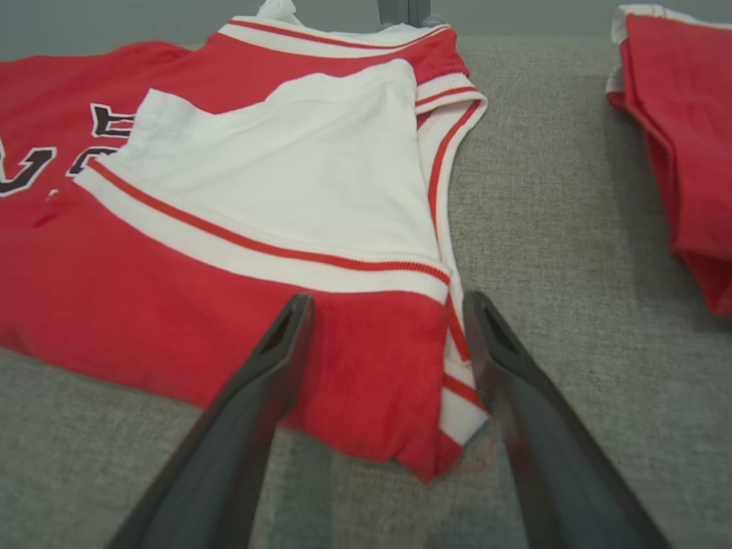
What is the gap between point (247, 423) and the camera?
0.220ft

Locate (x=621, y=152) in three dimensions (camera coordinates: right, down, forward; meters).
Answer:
(0.103, -0.049, 0.146)

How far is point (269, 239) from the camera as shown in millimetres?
124

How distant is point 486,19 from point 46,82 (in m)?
0.490

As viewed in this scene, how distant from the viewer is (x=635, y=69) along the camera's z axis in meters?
0.125

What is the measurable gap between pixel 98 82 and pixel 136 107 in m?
0.051

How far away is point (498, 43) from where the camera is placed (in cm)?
21.7

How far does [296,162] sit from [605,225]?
113mm

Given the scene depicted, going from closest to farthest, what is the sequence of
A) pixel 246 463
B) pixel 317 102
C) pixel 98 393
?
pixel 246 463 < pixel 98 393 < pixel 317 102

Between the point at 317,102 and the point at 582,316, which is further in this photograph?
the point at 317,102

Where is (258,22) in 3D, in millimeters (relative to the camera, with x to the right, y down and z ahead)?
(-67, -157, 232)

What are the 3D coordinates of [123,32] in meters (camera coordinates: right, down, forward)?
(-0.395, -0.396, 0.602)

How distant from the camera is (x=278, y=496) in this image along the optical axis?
0.096 meters

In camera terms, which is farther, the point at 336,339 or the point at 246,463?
the point at 336,339

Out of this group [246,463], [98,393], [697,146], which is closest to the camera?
[246,463]

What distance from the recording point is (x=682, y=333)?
0.104 m

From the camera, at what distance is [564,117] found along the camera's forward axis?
0.539 ft

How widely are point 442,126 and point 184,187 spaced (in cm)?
11.0

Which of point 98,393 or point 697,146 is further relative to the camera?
point 98,393

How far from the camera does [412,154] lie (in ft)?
0.477

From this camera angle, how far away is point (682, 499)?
0.276 feet

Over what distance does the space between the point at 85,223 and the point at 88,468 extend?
8.8 cm

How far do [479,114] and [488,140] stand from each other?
19mm
